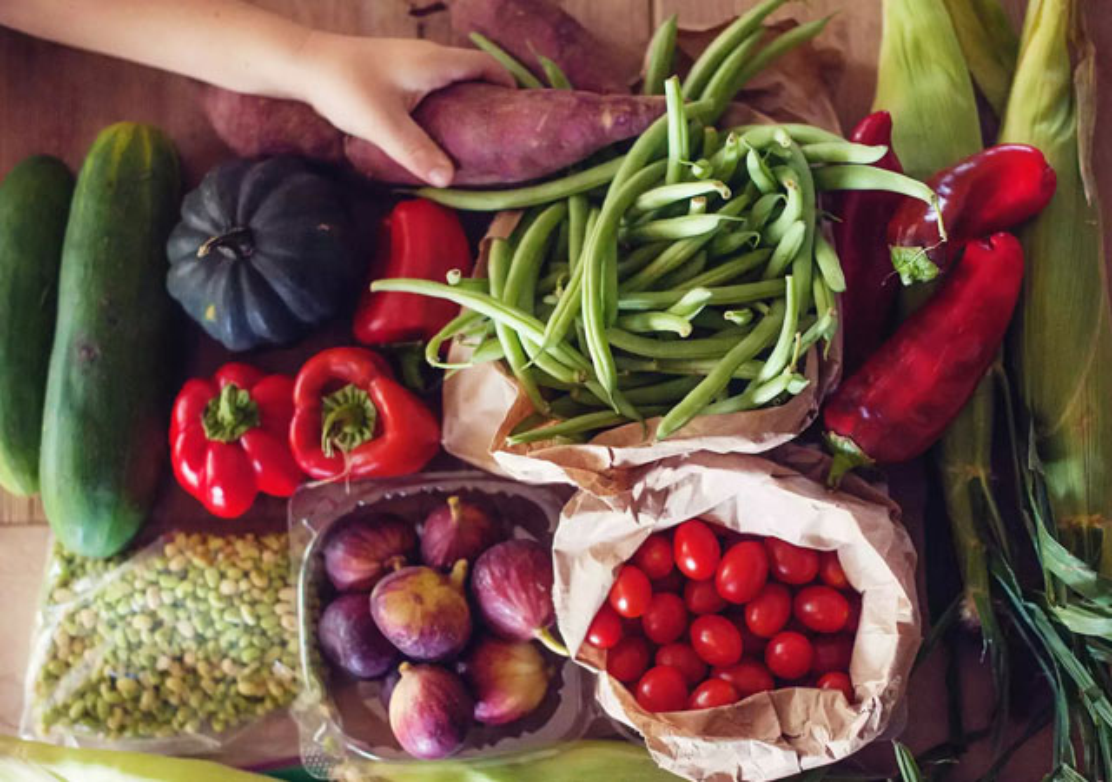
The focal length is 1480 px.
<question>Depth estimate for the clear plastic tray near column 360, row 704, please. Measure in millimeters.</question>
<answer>About 747 mm.</answer>
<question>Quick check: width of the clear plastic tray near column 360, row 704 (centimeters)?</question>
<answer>roughly 14.6 cm</answer>
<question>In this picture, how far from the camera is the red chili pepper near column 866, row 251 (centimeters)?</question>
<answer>I'd estimate 72.5 cm.</answer>
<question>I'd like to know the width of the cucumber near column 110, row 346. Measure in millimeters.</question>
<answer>Maybe 58 mm.</answer>
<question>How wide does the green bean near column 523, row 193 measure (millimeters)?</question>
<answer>My estimate is 9 mm.</answer>
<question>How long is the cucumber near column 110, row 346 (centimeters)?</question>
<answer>That's around 21.9 cm.</answer>
